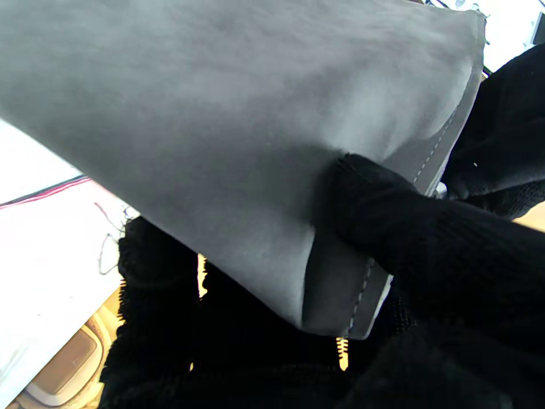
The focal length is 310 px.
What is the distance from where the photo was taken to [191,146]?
89mm

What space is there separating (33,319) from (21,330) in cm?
1.3

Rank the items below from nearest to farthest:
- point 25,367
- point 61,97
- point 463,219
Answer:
point 463,219 < point 61,97 < point 25,367

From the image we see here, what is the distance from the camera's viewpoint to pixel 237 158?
9.2 centimetres

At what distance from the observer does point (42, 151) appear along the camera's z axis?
0.188m

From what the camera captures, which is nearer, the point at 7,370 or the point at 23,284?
the point at 23,284

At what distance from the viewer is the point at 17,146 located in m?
0.170

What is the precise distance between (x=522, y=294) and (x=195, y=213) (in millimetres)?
74

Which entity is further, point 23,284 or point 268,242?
point 23,284

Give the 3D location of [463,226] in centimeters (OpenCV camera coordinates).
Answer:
(3.9, 0.5, 6.1)

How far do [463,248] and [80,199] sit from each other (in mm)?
266

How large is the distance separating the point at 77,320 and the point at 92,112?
1.555ft

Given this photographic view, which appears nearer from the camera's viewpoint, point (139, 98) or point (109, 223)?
point (139, 98)

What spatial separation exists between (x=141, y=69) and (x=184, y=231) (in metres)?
0.050

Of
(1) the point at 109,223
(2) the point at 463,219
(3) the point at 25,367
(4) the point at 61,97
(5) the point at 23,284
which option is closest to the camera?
(2) the point at 463,219

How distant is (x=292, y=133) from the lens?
10.0 centimetres

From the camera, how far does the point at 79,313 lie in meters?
0.446

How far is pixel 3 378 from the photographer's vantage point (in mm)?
373

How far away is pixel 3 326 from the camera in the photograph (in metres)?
0.290

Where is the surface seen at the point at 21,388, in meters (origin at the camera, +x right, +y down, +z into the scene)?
(-0.345, 0.255, 0.454)

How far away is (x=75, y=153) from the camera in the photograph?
0.086 metres

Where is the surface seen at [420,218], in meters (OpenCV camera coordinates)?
(0.034, 0.003, 0.067)
